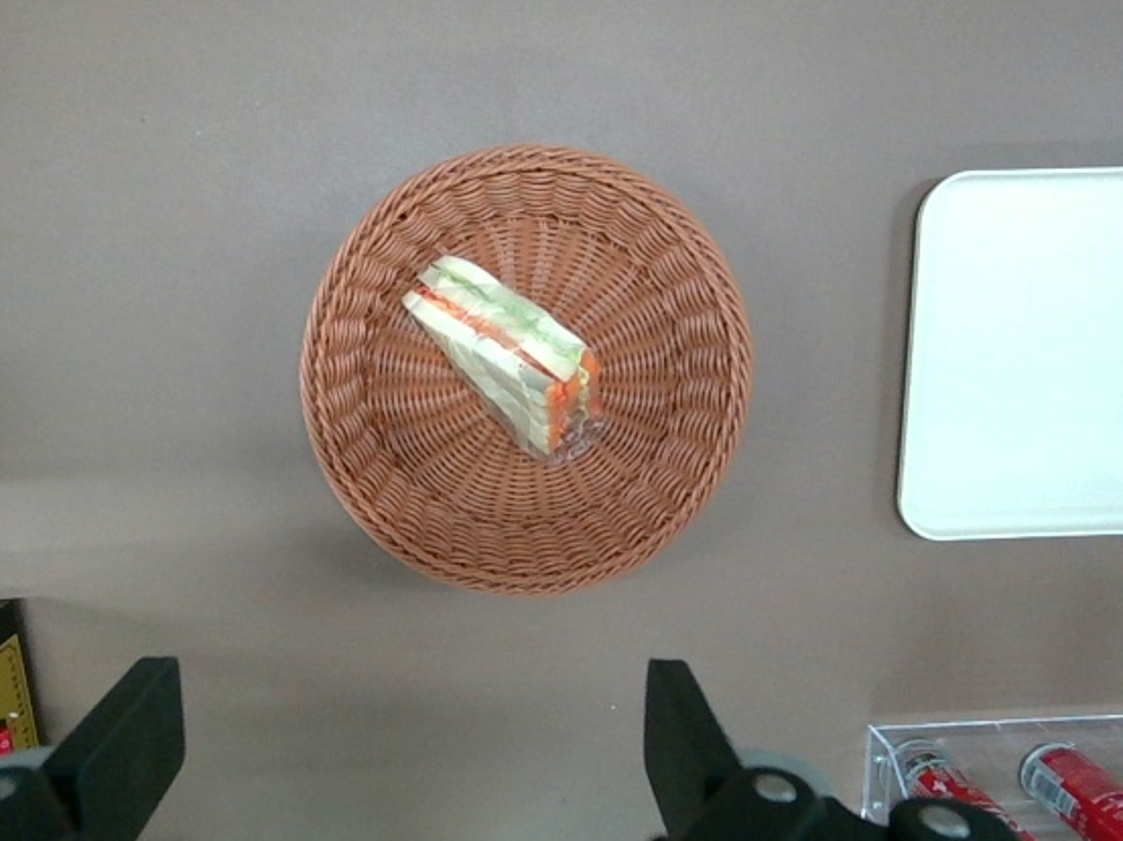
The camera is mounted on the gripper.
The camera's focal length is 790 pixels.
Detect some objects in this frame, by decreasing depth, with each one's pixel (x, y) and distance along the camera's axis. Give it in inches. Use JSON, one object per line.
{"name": "white tray", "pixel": [1014, 411], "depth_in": 22.7}
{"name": "brown wicker basket", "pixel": [405, 445], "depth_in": 22.2}
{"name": "wrapped sandwich", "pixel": [537, 376], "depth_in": 17.5}

